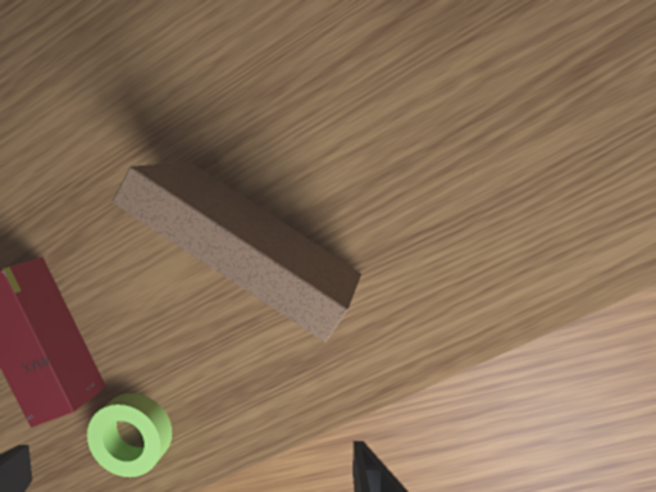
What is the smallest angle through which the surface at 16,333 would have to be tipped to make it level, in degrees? 0
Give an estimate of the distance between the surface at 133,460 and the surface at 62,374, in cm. 8.1
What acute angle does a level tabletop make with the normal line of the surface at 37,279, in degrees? 0
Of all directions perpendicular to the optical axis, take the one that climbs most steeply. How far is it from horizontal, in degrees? 14
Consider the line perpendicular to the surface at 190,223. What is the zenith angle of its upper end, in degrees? 0
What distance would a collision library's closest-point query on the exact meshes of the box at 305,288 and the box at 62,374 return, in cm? 11.3
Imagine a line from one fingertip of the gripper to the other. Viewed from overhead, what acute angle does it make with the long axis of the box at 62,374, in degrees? 67
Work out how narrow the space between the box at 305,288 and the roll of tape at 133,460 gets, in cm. 14.4
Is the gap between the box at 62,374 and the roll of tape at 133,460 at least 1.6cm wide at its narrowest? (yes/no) No
